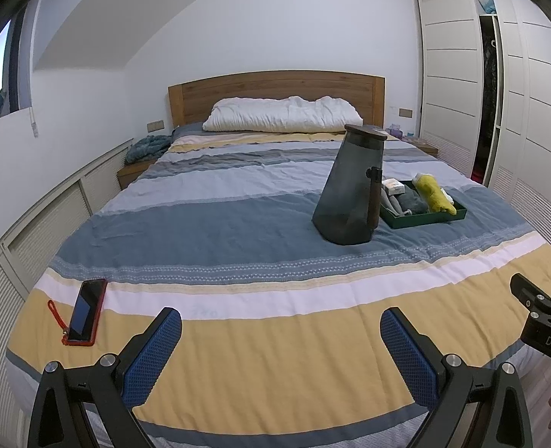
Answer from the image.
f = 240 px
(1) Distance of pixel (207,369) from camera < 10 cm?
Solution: nope
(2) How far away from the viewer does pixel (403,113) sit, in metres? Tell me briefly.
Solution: From the viewpoint of this photo, pixel (403,113) is 1.723 m away.
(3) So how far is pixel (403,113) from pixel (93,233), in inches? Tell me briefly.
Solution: The distance separating pixel (403,113) and pixel (93,233) is roughly 90.3 in.
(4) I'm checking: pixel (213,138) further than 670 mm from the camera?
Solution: yep
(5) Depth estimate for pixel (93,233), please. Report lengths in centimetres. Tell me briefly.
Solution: Along the camera's viewing axis, pixel (93,233) is 52.8 cm out.
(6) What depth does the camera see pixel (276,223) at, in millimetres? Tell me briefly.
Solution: The depth of pixel (276,223) is 514 mm.
